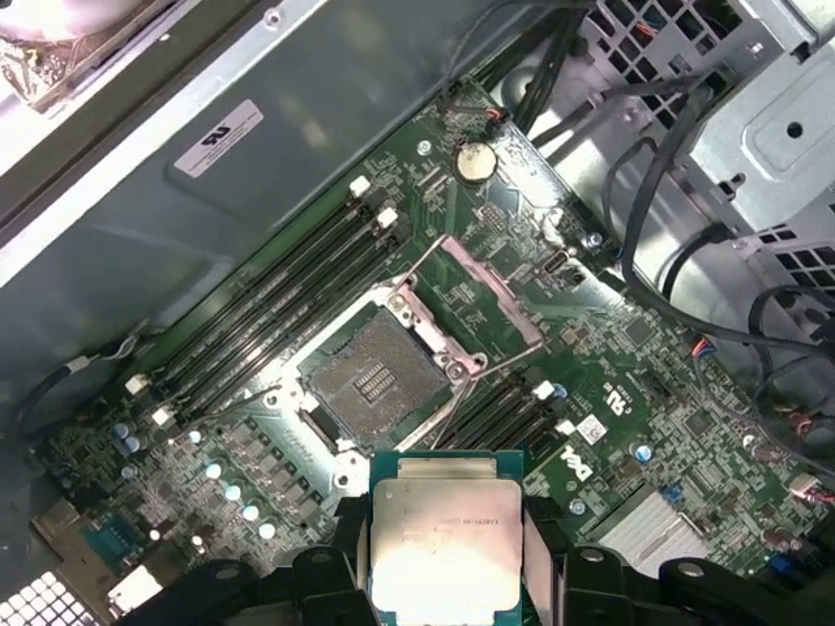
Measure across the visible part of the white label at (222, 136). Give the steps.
True span ≈ 3.0 cm
Edges: (184, 172), (256, 107)
Span in the image = √((256 - 184)² + (172 - 107)²) = 97 px
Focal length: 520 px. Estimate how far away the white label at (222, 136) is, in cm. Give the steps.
Distance = focal length · true span / span in the image = 520 · 3.0 / 97 = 16.1 cm
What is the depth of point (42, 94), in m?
0.287
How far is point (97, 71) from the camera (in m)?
0.288
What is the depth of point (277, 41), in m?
0.122
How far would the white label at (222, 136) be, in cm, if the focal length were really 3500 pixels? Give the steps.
Distance = focal length · true span / span in the image = 3500 · 3.0 / 97 = 108.2 cm
